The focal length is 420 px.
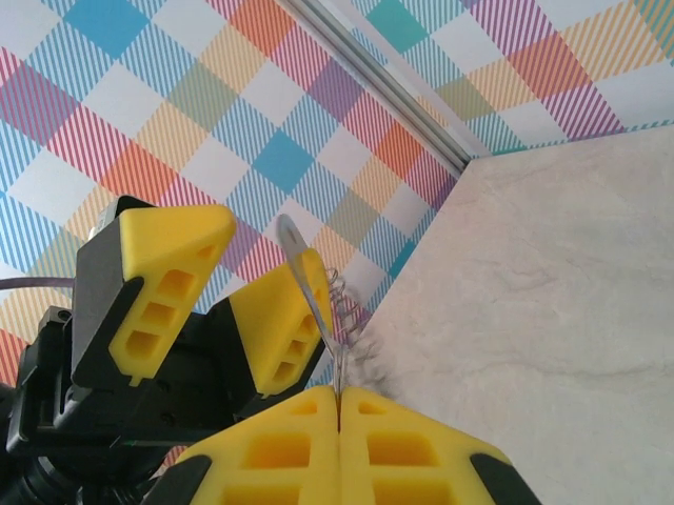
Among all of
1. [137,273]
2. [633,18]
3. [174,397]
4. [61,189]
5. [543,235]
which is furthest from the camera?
[61,189]

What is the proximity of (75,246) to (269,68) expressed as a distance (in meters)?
0.44

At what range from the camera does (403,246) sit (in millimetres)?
876

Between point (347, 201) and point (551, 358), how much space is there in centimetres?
47.6

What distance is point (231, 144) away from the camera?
0.72m

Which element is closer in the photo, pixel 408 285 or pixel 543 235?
pixel 543 235

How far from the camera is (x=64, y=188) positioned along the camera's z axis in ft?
2.09

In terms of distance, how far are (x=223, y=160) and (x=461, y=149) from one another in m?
0.49

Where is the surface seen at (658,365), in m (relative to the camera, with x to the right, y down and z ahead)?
(0.291, 0.100, 0.366)

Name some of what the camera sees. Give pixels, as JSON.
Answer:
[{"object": "strip", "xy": [290, 241]}]

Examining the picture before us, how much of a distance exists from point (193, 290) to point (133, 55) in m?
0.67

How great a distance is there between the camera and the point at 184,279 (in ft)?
0.46

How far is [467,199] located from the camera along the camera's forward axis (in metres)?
0.77

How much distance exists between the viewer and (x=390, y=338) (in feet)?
2.29

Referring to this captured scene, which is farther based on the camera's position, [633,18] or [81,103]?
[81,103]

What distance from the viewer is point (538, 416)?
1.385 feet

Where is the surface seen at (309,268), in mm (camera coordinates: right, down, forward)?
(-10, 6, 179)

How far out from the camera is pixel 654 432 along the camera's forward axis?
33.9 cm
